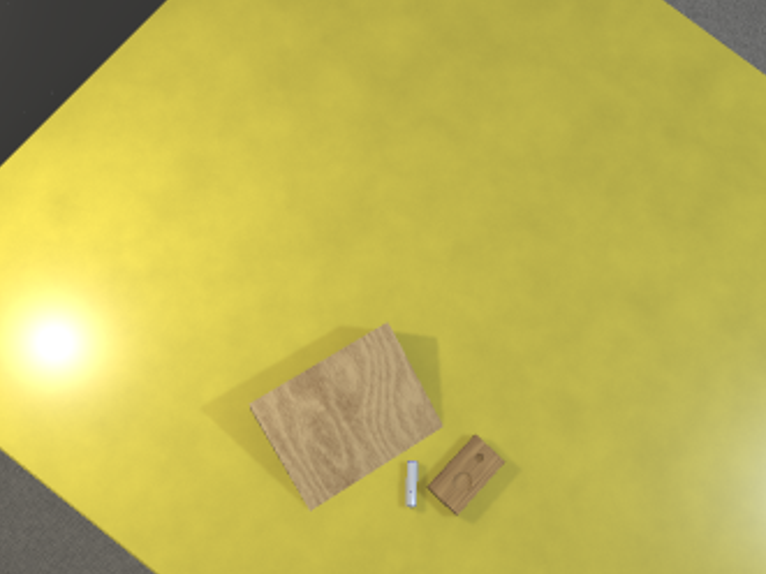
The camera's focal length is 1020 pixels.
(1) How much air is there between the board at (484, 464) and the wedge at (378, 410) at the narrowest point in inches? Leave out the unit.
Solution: 1.1
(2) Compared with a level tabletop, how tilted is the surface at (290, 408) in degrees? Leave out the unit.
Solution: 20
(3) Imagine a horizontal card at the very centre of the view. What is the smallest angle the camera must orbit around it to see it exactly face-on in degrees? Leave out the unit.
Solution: 15
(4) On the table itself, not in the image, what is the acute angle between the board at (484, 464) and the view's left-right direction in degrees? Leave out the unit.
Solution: 46
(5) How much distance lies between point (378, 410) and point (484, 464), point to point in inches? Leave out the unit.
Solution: 4.7
